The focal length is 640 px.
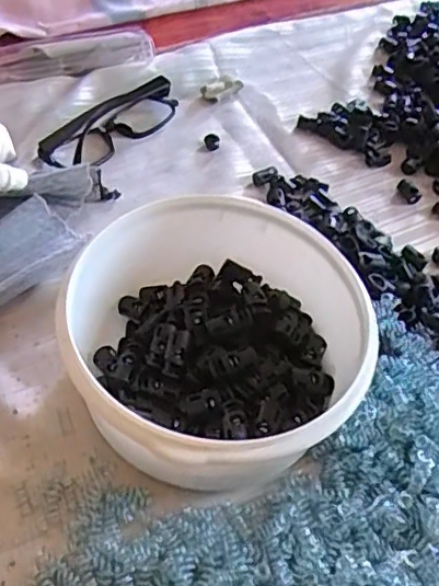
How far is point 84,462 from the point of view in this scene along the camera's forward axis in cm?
35.1

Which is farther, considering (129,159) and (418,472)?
(129,159)

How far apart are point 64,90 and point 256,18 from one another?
0.254 meters

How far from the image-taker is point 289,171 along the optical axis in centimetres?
50.9

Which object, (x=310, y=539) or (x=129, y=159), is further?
(x=129, y=159)

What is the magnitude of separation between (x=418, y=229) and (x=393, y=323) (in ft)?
0.388

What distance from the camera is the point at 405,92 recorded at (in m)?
0.586

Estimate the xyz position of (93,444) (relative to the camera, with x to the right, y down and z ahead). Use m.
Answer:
(-0.069, 0.082, 0.357)

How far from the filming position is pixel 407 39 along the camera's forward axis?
639mm

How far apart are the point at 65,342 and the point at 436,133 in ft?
1.222

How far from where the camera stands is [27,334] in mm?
396

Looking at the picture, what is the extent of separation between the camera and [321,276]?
382mm

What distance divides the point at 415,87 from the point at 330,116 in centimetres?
10.2

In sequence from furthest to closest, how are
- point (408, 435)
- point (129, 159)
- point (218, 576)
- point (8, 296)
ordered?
point (129, 159)
point (8, 296)
point (408, 435)
point (218, 576)

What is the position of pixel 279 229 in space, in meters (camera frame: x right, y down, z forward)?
(0.036, -0.038, 0.382)

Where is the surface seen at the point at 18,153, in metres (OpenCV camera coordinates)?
(-0.159, -0.110, 0.493)

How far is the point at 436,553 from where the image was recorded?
1.058ft

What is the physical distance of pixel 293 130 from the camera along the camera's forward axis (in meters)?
0.548

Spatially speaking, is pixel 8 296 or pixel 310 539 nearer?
pixel 310 539

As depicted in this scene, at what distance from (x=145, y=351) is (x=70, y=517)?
9.5cm

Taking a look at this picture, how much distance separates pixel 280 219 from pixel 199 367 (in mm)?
98

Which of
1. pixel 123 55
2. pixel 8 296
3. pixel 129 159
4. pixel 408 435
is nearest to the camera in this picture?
pixel 408 435

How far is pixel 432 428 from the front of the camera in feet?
1.173
